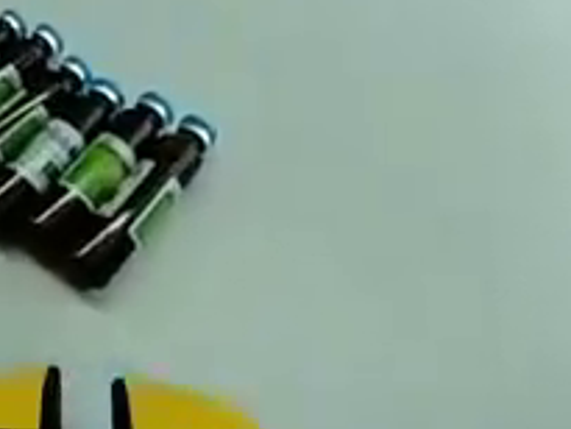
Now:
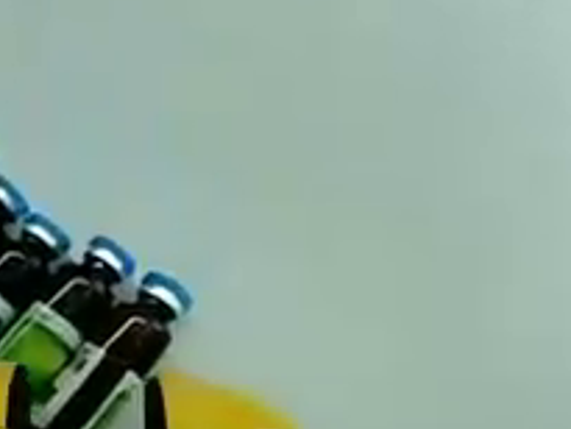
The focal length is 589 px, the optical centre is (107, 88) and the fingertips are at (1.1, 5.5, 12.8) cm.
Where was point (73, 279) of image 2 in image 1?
[129, 121]
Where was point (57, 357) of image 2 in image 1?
[117, 172]
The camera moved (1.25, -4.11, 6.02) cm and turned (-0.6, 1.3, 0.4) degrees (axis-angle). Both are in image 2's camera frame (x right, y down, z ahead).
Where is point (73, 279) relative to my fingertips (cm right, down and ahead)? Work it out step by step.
In image 1: (129, 121)
Lens distortion: small
With the camera's turn undone = (129, 121) rotated by (0.6, -1.3, -0.4) degrees = (116, 115)
Parallax in y = 115 - 279 = -164 px
Pixels from centre = 115 - 88 = 27 px
Depth = (focal length * move down - pixels from centre * move ahead) / parallax = (589 * (-4.11) - 27 * 6.02) / (-164) = (-2420.79 - 162.54) / (-164) = -2583.33 / (-164) = 15.8 cm
Right of the camera: about -0.9 cm
Down from the camera: about 5.3 cm
From the fingertips = (right, down, depth) - fingertips = (-0.9, 5.3, 15.8) - (1.1, 5.5, 12.8) = (-2.0, -0.2, 3.0) cm
Between the fingers? no
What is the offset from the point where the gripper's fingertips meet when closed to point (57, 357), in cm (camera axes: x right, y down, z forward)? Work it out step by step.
In image 1: (117, 172)
Lens distortion: too large to triangulate
Estimated depth: about 13.4 cm
Right of the camera: about -1.3 cm
Down from the camera: about 6.7 cm
From the fingertips = (right, down, depth) - fingertips = (-1.3, 6.7, 13.4) - (1.1, 5.5, 12.8) = (-2.4, 1.2, 0.6) cm
Between the fingers? maybe
